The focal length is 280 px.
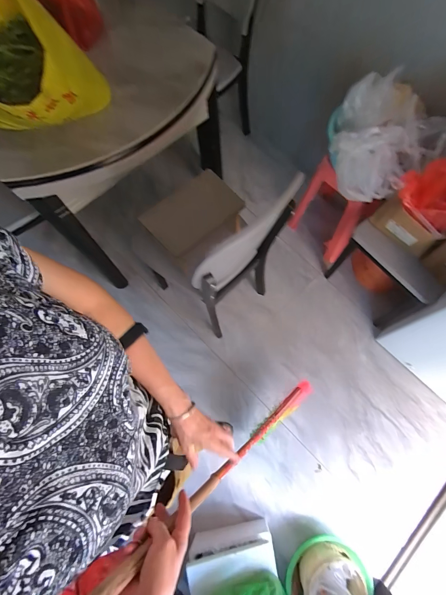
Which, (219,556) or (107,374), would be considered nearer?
(107,374)

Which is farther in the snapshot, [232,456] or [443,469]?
[443,469]

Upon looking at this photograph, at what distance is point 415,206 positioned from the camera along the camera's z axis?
88.1cm

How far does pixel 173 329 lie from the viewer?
1.46 meters

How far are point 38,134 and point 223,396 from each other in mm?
1169

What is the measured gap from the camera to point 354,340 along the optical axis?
4.497ft

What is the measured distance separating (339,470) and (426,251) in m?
1.03

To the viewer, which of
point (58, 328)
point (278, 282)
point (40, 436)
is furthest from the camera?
point (278, 282)

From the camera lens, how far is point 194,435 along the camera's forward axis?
44.7 centimetres

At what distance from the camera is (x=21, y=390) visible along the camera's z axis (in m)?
0.21

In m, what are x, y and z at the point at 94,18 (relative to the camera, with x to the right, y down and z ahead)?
(-0.390, -0.865, 1.031)

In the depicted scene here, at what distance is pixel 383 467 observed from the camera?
1135 mm

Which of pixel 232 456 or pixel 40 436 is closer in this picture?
pixel 40 436

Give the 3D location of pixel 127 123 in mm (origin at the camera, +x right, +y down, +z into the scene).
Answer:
(-282, -522, 956)

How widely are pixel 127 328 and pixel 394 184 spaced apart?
967 mm

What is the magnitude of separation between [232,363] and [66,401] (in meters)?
1.19

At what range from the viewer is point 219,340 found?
1440 millimetres

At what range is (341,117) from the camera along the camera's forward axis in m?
1.14

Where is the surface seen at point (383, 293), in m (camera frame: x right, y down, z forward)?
(0.909, -0.008, 1.452)

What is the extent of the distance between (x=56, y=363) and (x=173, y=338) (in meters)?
1.21

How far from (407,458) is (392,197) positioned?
3.883ft

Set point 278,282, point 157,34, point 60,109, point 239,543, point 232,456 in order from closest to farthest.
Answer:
1. point 232,456
2. point 60,109
3. point 239,543
4. point 157,34
5. point 278,282

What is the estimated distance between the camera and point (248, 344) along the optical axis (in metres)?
1.41
